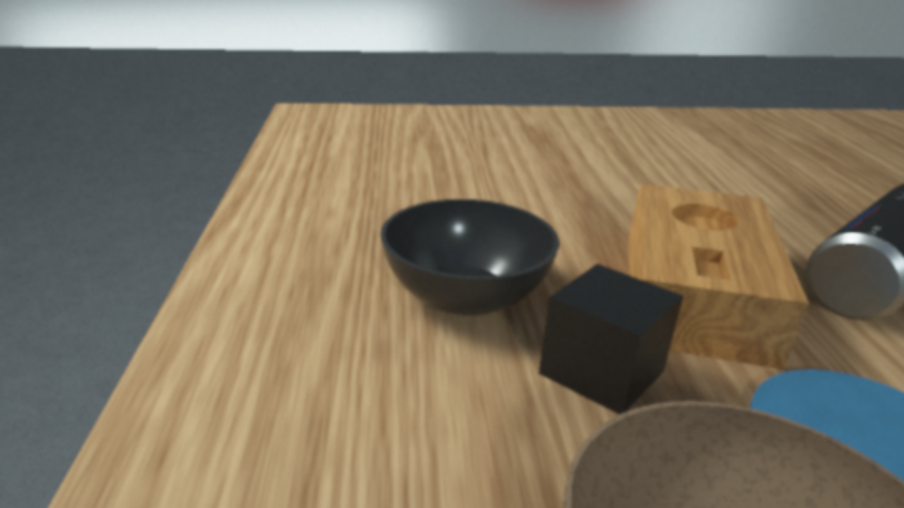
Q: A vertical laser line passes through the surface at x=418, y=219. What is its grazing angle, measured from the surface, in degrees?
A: ~15°.
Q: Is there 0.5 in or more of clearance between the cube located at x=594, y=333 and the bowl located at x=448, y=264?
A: Yes.
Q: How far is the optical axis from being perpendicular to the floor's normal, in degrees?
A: ~28°.
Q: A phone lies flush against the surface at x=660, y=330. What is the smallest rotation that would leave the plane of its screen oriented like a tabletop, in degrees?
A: ~89°.
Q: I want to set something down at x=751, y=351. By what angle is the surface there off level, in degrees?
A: ~90°.
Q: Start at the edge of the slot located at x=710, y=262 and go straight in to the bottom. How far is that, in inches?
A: ~0.3 in.
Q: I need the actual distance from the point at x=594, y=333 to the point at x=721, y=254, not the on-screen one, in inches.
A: ~4.7 in.
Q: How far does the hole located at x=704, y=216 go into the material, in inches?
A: ~0.3 in.
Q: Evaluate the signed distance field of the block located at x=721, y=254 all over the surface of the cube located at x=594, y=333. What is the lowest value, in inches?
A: ~0.4 in.
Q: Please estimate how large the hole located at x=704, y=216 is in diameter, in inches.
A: ~1.5 in.
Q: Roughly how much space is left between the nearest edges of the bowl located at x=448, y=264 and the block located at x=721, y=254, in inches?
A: ~1.8 in.
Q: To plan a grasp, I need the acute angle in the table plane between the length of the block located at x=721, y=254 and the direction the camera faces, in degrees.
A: ~11°.
